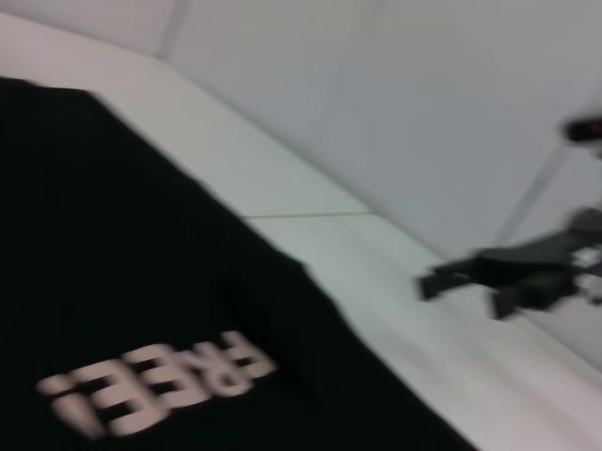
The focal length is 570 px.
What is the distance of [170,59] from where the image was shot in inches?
47.27

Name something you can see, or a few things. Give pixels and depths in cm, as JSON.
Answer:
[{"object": "cloth", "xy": [142, 282], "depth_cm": 45.3}]

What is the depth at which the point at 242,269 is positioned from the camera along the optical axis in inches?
21.56

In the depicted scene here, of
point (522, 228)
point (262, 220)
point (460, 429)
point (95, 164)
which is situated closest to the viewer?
point (460, 429)

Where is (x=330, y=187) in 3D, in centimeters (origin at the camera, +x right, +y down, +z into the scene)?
(6.2, -7.3, 99.9)

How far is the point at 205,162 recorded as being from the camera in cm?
78.4

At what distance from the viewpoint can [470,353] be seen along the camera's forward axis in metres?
0.667

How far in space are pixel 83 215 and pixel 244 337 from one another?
0.175 metres

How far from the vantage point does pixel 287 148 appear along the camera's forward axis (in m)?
1.082

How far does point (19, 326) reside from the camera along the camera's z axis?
1.136 ft

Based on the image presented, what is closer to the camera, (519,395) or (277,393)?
(277,393)

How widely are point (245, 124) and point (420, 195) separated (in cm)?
35.4

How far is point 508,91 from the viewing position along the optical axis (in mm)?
895

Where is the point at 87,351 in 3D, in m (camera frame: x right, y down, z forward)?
(-0.129, 0.076, 0.358)

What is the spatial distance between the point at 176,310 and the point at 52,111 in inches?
13.59

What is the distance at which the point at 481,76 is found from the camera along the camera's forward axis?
914mm

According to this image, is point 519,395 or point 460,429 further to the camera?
point 519,395

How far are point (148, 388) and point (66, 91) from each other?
517 mm
